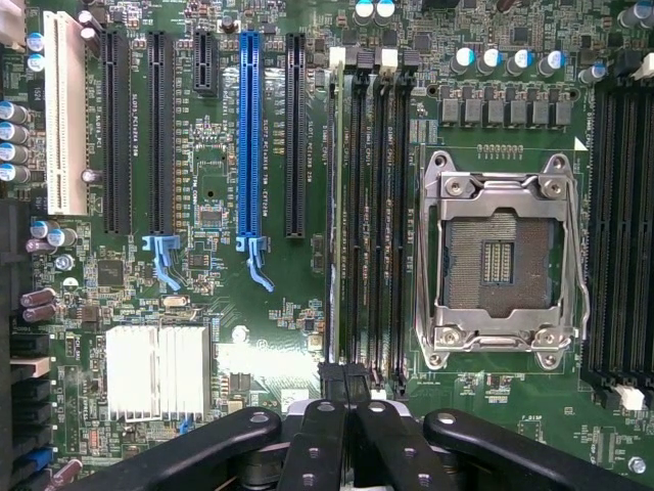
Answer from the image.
In camera coordinates, the empty silver cpu socket seen at 502,262 has a depth of 18.7 cm.
The camera sees the ram seen at 332,215 at a depth of 18.4 cm.
Measured from the camera, the motherboard seen at 225,307 is 19.0 cm away.
Relative to the camera, point 553,50 sits at a depth of 18.5 cm.
The camera sees point 450,237 at a depth of 18.6 cm.
Along the camera's viewing axis, point 500,242 is 18.7 cm out.
